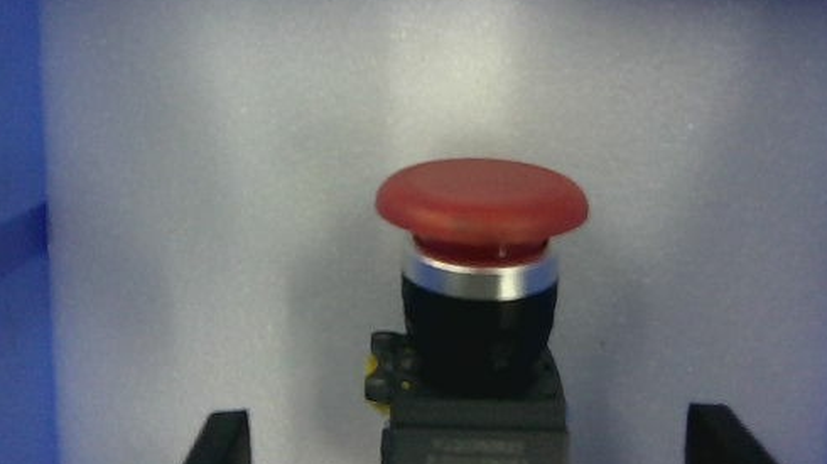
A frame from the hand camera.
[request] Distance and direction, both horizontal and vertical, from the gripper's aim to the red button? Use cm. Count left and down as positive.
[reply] 0.0, -4.9
